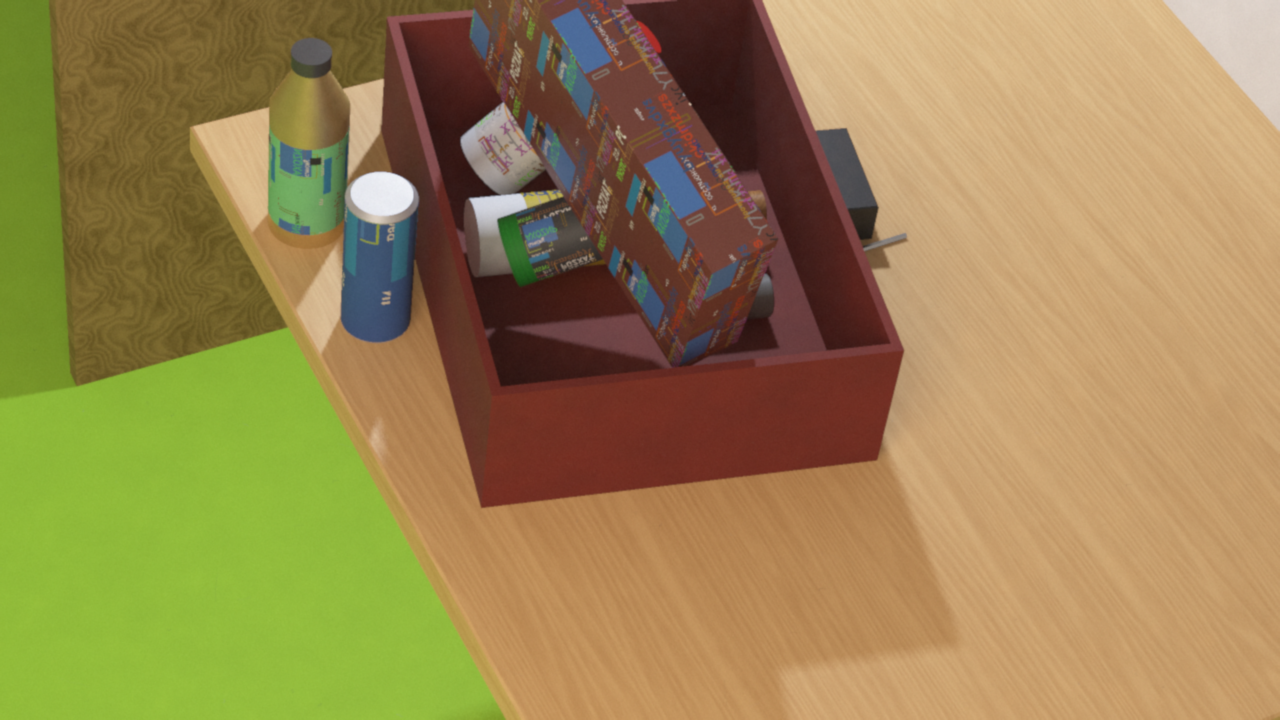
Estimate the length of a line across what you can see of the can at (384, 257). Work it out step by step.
Physical span ≈ 5.2 cm
Endpoints: (343, 255), (414, 259)
Apparent span = √((414 - 343)² + (259 - 255)²) = 71 px
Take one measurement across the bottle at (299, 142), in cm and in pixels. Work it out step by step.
Physical span ≈ 5.9 cm
Endpoints: (269, 142), (348, 144)
Apparent span = √((348 - 269)² + (144 - 142)²) = 79 px
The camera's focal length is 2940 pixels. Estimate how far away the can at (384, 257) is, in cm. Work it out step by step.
Depth = focal length × physical span / apparent span = 2940 × 5.2 / 71 = 215.3 cm
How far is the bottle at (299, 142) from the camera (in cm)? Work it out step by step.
Depth = focal length × physical span / apparent span = 2940 × 5.9 / 79 = 219.6 cm
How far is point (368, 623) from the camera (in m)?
2.81
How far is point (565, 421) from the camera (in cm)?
206.0
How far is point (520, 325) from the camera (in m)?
2.23
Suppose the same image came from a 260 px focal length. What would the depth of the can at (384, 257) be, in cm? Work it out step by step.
Depth = focal length × physical span / apparent span = 260 × 5.2 / 71 = 19.0 cm
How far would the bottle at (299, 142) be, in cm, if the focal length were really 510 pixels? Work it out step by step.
Depth = focal length × physical span / apparent span = 510 × 5.9 / 79 = 38.1 cm
